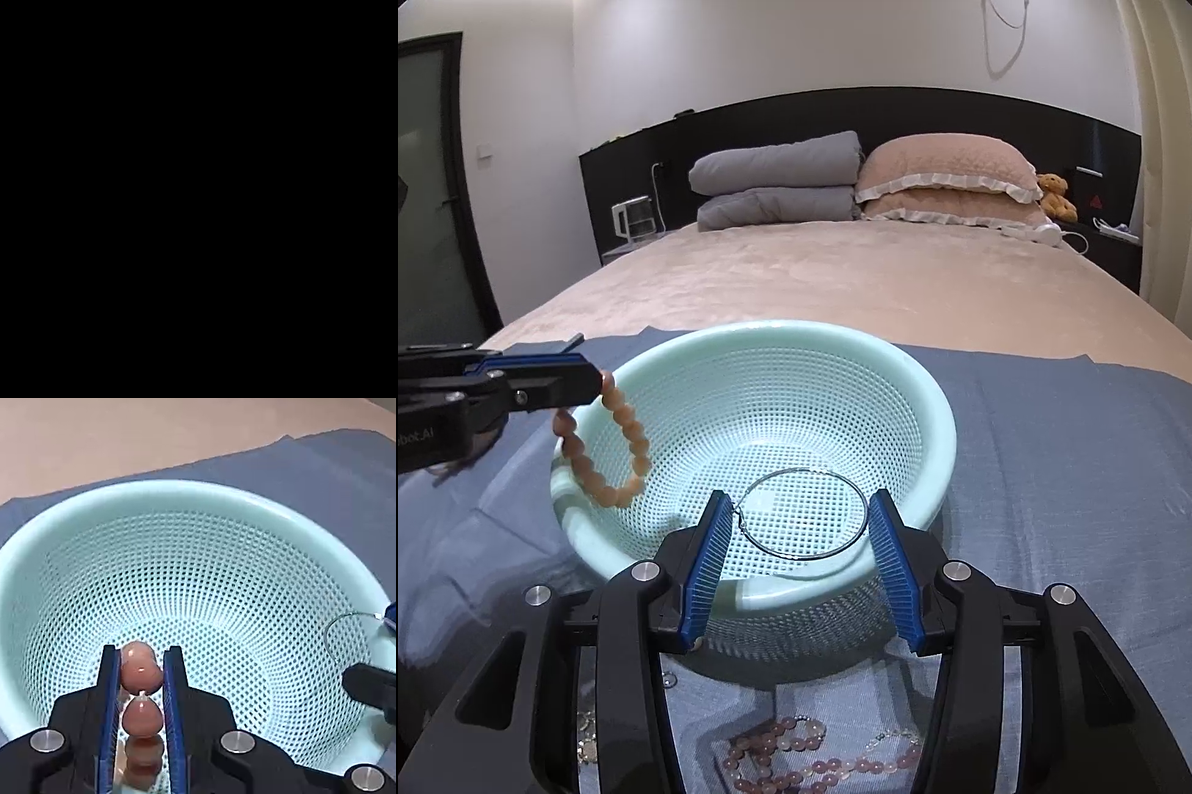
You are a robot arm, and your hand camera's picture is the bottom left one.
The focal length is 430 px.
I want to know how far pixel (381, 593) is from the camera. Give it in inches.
9
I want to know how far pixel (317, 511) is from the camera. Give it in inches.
16
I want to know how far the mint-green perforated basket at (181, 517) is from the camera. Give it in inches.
11
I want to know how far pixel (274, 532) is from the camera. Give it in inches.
10
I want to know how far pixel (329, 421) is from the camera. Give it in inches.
24
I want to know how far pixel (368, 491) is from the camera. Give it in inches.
17
